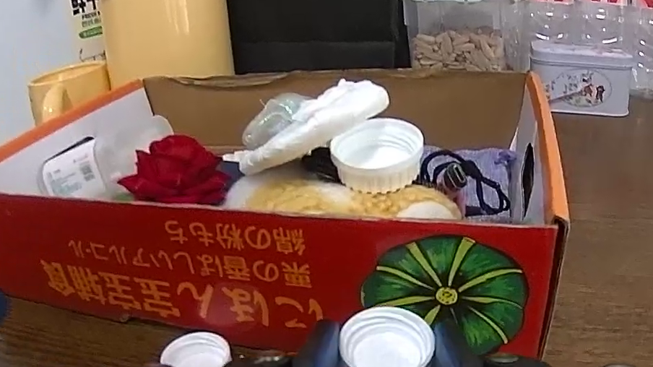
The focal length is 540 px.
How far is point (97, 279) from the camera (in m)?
0.221
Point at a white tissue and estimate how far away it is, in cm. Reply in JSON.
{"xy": [347, 104], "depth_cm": 23.2}
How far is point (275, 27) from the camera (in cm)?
57.8
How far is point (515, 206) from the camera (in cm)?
30.1
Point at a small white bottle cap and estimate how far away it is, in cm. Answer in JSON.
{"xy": [387, 345], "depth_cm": 12.8}
